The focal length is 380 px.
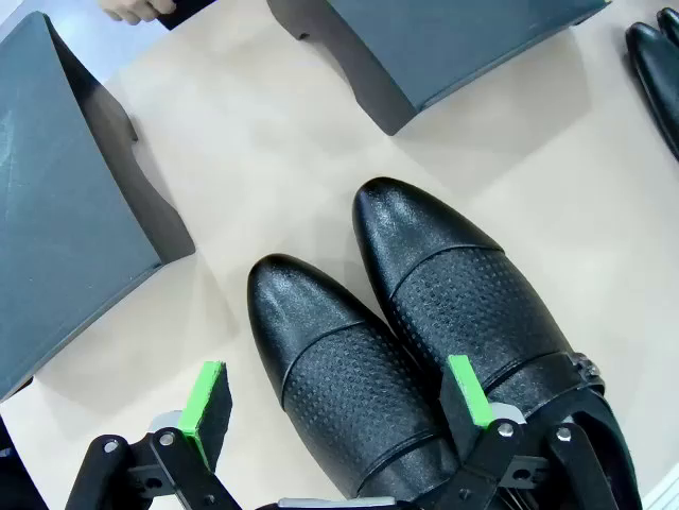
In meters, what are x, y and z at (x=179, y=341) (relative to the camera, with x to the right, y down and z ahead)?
(-0.117, 0.059, 0.263)

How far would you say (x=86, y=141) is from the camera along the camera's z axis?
7.82 inches

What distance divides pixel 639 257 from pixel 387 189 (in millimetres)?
209

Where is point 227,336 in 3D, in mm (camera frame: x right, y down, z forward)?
(-78, 53, 260)

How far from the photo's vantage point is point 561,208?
24.8cm

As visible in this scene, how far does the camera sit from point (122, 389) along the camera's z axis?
0.860 feet

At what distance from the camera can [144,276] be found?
21.1cm

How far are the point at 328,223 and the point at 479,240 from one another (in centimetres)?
10.2

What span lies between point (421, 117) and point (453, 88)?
0.179 feet

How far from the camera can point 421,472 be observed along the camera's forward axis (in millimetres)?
154

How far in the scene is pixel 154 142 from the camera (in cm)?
28.7

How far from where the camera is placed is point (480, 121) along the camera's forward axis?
26.2cm

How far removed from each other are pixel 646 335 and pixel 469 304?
17.9 cm

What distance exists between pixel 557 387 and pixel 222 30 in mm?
371

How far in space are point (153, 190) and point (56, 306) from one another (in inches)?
4.36

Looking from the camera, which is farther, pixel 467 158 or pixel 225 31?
pixel 225 31

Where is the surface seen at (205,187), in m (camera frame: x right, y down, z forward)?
(-0.101, -0.055, 0.277)

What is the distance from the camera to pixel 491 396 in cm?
16.0

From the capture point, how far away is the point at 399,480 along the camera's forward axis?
6.12 inches

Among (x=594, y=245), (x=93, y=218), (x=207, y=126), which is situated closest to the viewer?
(x=93, y=218)

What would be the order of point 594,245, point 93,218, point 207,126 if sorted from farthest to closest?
point 207,126, point 594,245, point 93,218

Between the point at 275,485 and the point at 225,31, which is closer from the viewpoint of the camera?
the point at 275,485
